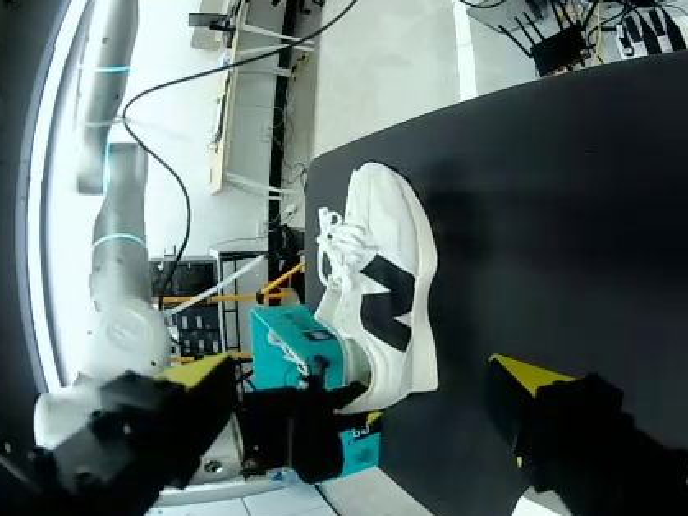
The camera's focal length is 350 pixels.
Query: Is the shoe at column 381, row 281 less than 47 centimetres from the camera?
Result: yep
Query: distance from the spot at column 322, row 173 to the shoe at column 381, row 281? Write numbers in words.
Result: fifty-five centimetres
Query: What distance is the spot at column 69, row 316 from the camera at? Write numbers in words.
Result: two hundred sixty centimetres
